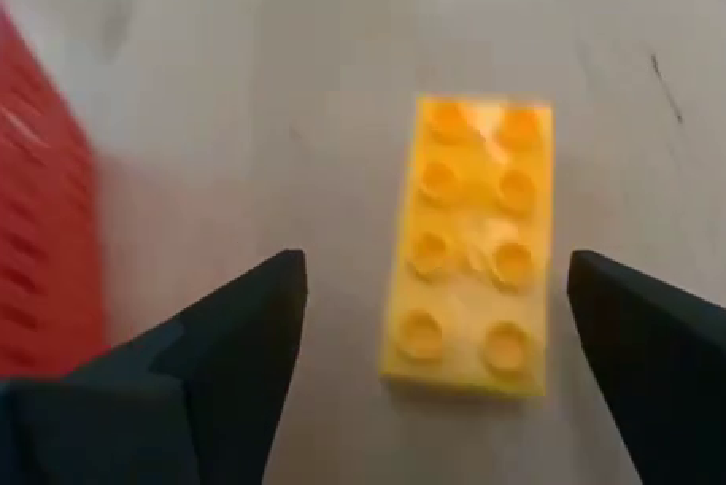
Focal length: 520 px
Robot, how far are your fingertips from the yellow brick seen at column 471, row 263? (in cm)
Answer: 1.1 centimeters.
